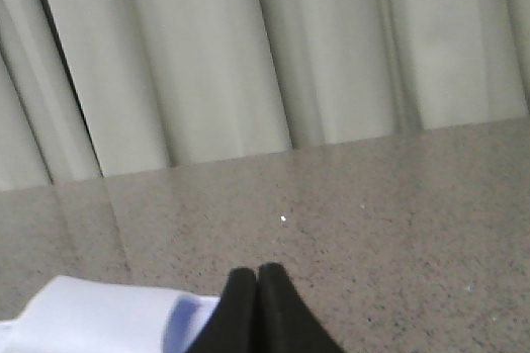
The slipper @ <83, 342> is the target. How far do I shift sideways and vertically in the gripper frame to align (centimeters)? left: 8.7 cm / down: 9.9 cm
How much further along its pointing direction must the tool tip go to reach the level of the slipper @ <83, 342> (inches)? around 4.2 in
